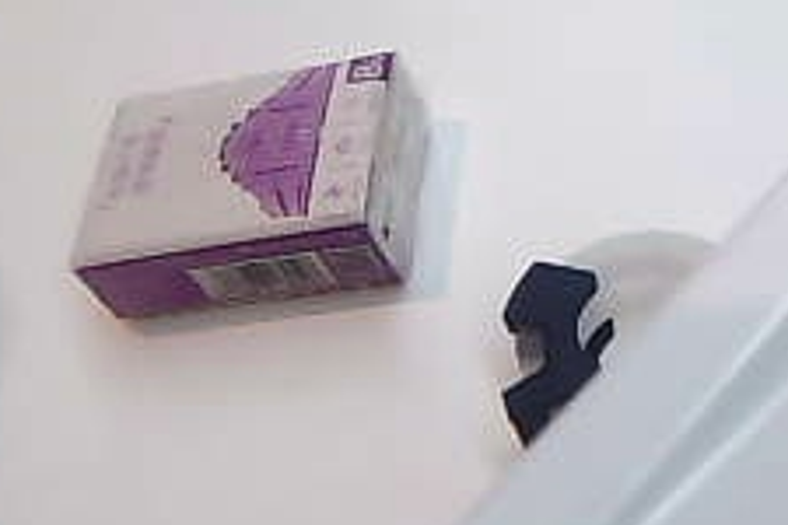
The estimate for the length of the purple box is 78 millimeters.
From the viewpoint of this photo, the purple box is 351 millimeters away.
